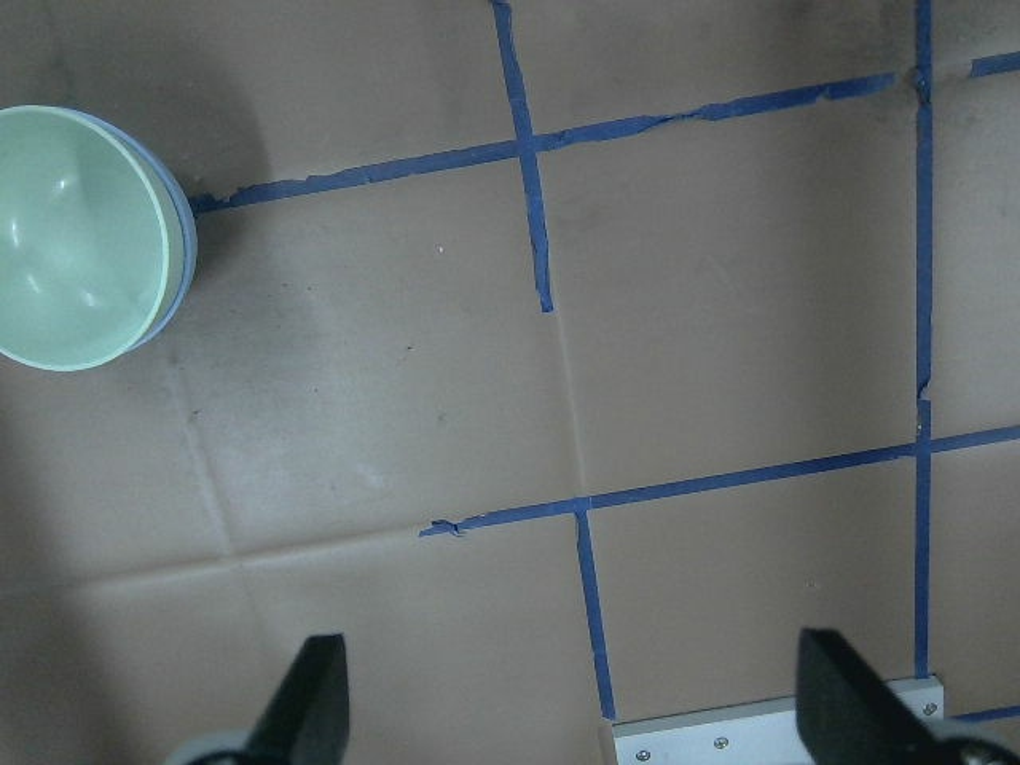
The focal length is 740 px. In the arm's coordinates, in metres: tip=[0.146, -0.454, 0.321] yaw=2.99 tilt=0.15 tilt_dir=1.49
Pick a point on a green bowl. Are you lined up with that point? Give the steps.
Green bowl: at (93, 227)
Spot straight below the gripper: (527, 351)
Offset right in the picture ≈ -0.256 m
Offset up in the picture ≈ 0.084 m
Picture right, in the arm's axes = (cos(yaw), sin(yaw)) = (cos(2.99), sin(2.99)) = (-0.989, 0.151)
Picture up, in the arm's axes = (-sin(yaw), cos(yaw)) = (-0.151, -0.989)
Move = offset right * picture right + offset up * picture up = -0.256 * (-0.989, 0.151) + 0.084 * (-0.151, -0.989) = (0.241, -0.122) m
New position = tip + move = (0.146, -0.454) + (0.241, -0.122) = (0.387, -0.576) m
Length of the move = sqrt(0.241^2 + (-0.122)^2) = 0.270 m
Lined up (within 0.02 m)? 0.270 >= 0.02, so no
